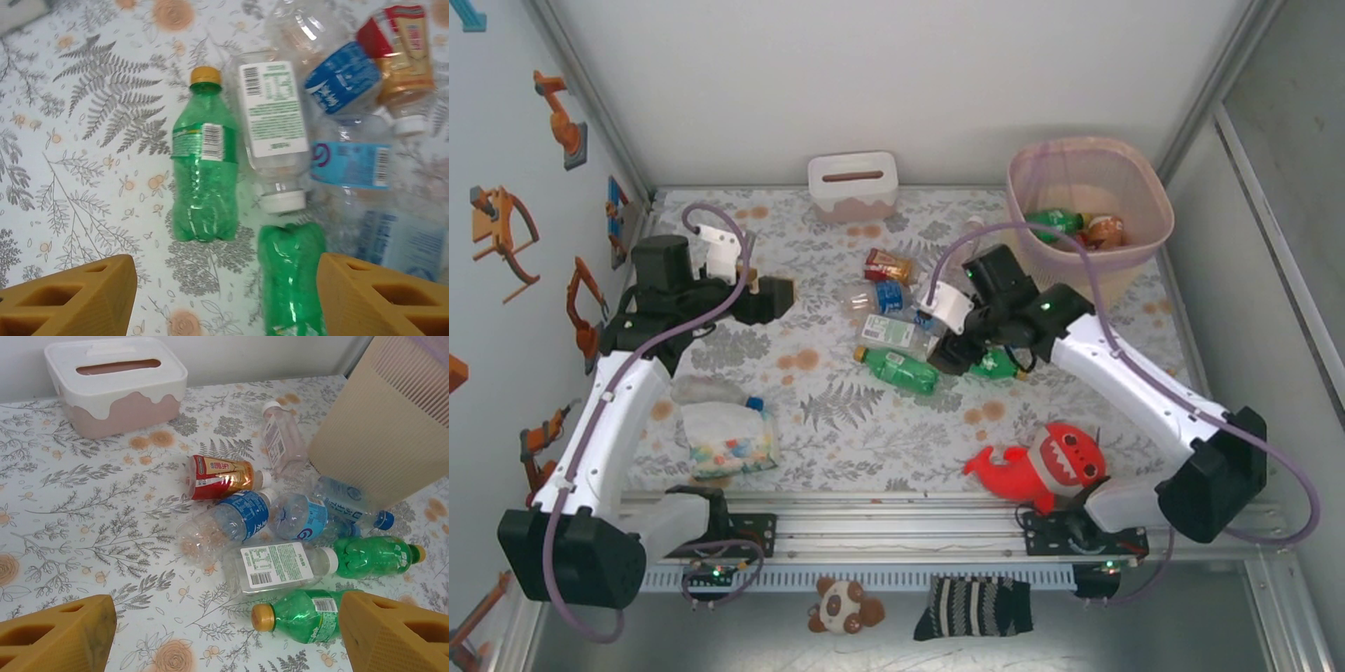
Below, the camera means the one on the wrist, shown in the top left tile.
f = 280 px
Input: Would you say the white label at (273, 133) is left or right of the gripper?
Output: right
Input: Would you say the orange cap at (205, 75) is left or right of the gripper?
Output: left
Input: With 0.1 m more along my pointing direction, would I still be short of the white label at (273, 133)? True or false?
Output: true
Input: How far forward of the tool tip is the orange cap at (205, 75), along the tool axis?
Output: 19.8 cm
